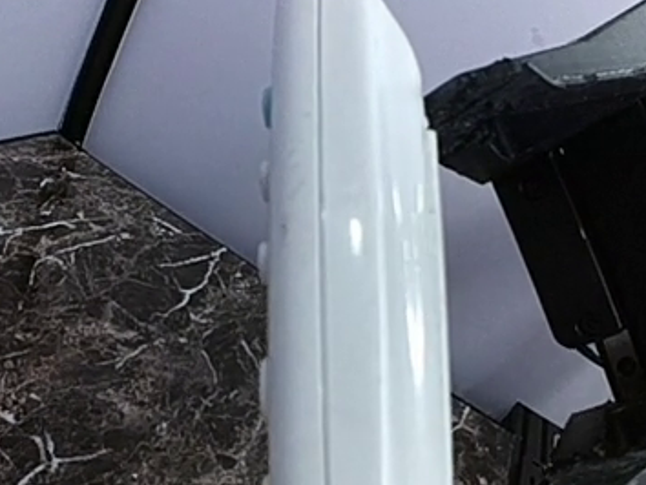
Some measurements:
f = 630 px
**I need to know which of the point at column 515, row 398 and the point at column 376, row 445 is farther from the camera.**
the point at column 515, row 398

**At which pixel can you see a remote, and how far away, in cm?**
column 353, row 383, 6.4 cm

